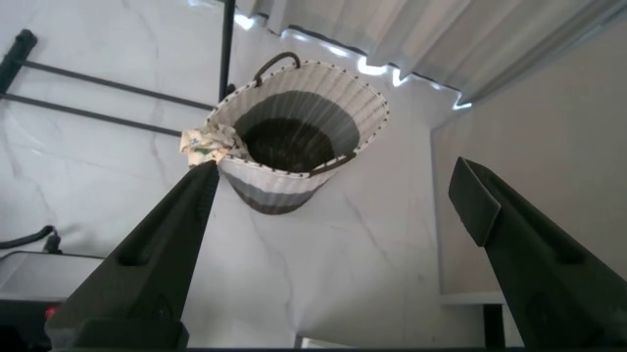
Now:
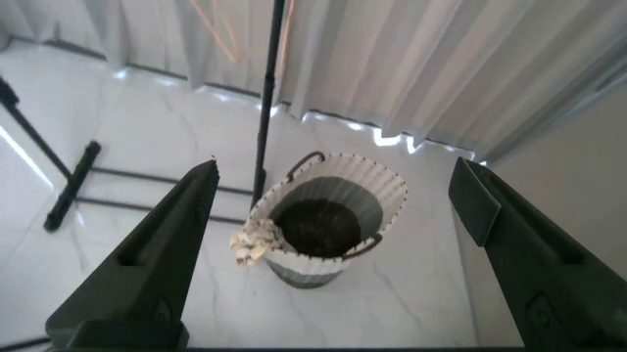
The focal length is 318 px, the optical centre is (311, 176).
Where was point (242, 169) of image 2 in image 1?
[207, 83]
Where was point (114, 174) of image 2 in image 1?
[54, 72]
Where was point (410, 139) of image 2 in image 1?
[397, 71]
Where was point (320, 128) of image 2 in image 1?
[300, 48]
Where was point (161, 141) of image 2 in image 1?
[114, 41]
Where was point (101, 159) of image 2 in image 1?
[37, 54]
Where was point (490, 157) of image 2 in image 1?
[476, 98]
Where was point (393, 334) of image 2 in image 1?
[357, 265]
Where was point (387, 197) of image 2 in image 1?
[366, 119]
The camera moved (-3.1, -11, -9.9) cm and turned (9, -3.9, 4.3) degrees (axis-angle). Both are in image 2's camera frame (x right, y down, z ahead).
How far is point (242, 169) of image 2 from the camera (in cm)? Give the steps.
Same point in image 1: (207, 83)
Lens distortion: small
Without the rotation = (207, 83) rotated by (-9, 3.9, -4.3) degrees = (229, 143)
Disparity in y = 143 - 169 = -26 px
Pixels from centre = 143 - 176 = -33 px
Depth = (focal length * move down - pixels from centre * move ahead) / disparity = (318 * (-11) - (-33) * (-9.9)) / (-26) = (-3498 - 326.7) / (-26) = -3824.7 / (-26) = 147.1 cm
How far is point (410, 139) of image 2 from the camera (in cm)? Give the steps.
Same point in image 1: (397, 71)
Lens distortion: small
Without the rotation = (397, 71) rotated by (-9, 3.9, -4.3) degrees = (411, 116)
Disparity in y = 116 - 139 = -23 px
Pixels from centre = 116 - 176 = -60 px
Depth = (focal length * move down - pixels from centre * move ahead) / disparity = (318 * (-11) - (-60) * (-9.9)) / (-23) = (-3498 - 594) / (-23) = -4092 / (-23) = 177.9 cm
